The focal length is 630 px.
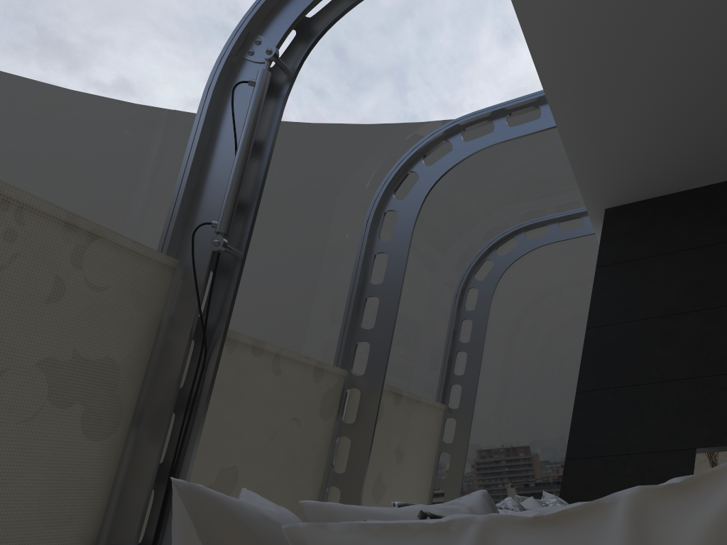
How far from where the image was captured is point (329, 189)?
372cm

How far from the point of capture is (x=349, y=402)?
13.0 ft

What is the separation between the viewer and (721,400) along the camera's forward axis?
3976mm

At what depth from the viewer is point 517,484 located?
5136 millimetres

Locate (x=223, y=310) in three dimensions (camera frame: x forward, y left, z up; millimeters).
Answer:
(2547, 564, -154)

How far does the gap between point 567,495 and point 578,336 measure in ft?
4.90

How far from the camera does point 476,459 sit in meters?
5.34

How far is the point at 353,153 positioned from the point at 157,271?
5.45 ft

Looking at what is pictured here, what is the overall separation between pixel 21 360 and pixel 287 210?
64.0 inches

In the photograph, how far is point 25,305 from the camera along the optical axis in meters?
2.03

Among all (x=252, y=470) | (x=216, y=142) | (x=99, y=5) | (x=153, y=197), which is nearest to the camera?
(x=99, y=5)

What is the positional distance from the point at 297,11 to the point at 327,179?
1.10m

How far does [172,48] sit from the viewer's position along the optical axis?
8.44 ft

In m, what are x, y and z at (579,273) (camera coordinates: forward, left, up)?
(5.42, -1.86, -0.01)

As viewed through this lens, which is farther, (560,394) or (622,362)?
(560,394)

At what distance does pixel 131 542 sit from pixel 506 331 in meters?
3.90

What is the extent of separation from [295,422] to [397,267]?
118 cm

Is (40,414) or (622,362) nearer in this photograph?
(40,414)

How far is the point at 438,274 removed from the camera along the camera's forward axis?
5.31m

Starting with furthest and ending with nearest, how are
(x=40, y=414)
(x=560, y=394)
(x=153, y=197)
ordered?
1. (x=560, y=394)
2. (x=153, y=197)
3. (x=40, y=414)

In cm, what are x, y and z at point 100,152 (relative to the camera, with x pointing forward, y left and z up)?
(231, 97, 44)

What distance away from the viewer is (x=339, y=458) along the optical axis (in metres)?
3.92
